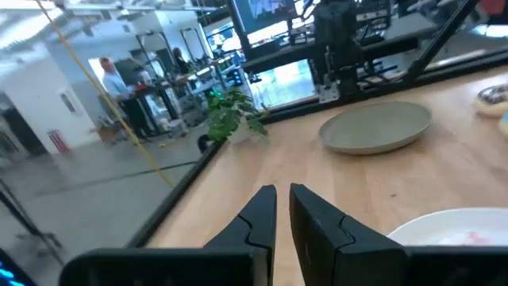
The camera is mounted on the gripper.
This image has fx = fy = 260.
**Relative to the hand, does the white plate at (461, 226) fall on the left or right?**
Right

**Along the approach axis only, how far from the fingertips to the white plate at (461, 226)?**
Roughly 10.5 cm

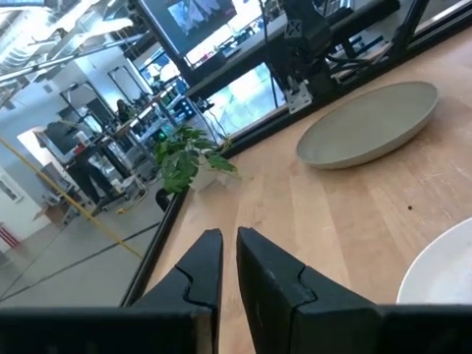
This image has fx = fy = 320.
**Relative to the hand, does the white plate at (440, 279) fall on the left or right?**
Right

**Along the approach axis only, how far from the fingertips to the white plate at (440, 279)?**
Roughly 9.1 cm

